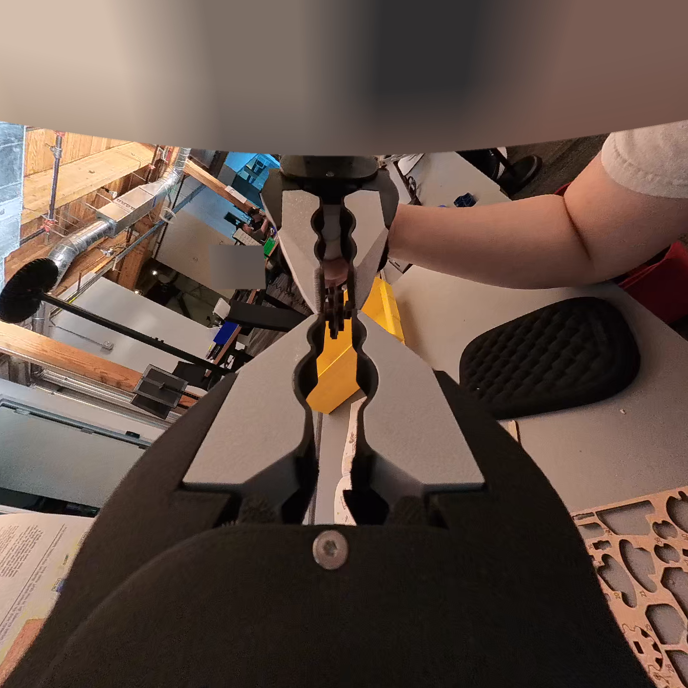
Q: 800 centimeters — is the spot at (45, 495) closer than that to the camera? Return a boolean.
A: True
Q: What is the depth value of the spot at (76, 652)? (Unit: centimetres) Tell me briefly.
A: 4 centimeters, roughly.
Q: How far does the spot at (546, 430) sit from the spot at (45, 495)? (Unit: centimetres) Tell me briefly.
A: 512 centimeters or so.
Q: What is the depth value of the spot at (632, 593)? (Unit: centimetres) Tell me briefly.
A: Close to 22 centimeters.
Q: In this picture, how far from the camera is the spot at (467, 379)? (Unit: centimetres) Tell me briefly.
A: Looks like 41 centimeters.
